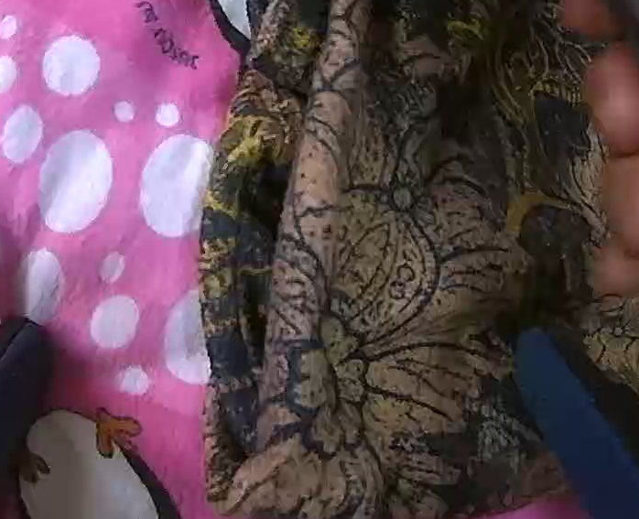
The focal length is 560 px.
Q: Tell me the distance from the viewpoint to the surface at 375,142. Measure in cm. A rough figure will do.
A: 13
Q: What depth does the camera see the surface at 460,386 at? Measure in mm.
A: 140
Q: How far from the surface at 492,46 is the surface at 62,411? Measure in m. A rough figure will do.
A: 0.16
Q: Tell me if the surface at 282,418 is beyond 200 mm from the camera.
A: No.
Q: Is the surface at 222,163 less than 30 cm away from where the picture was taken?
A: Yes.
